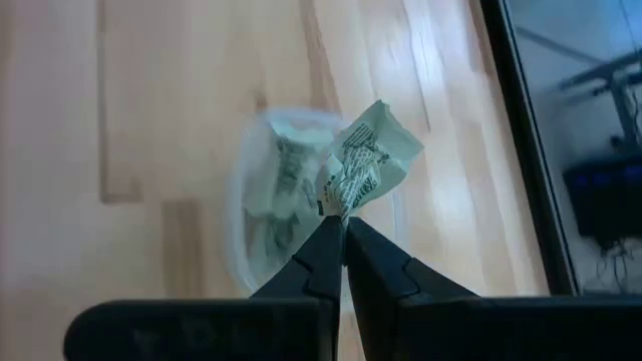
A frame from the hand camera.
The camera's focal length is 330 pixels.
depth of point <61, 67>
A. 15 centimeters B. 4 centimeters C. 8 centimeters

A

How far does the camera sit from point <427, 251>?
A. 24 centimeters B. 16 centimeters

A

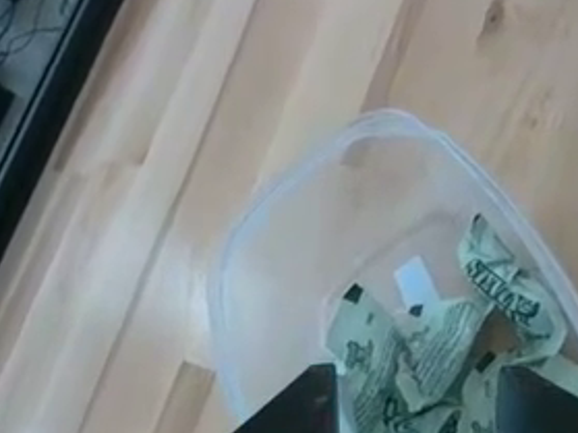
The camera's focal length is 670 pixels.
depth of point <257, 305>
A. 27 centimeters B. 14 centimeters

A

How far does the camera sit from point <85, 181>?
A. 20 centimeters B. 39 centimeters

B

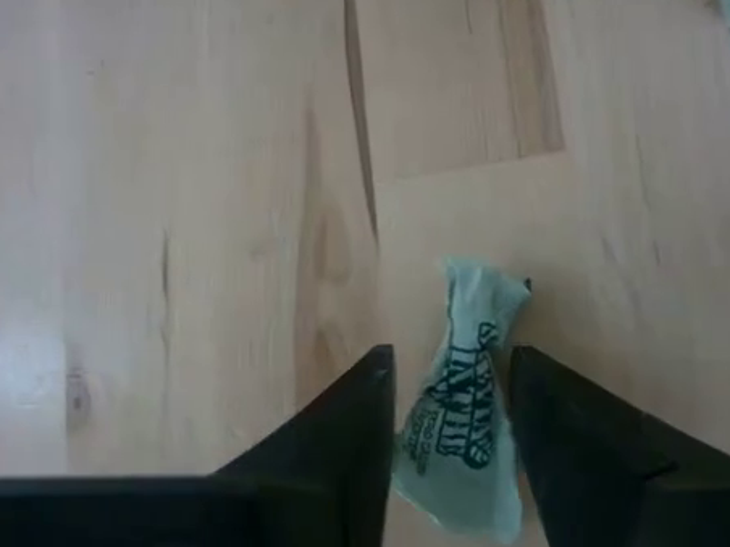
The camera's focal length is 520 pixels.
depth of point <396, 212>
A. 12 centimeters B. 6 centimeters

A

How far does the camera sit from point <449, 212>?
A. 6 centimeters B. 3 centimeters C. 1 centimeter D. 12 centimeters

D

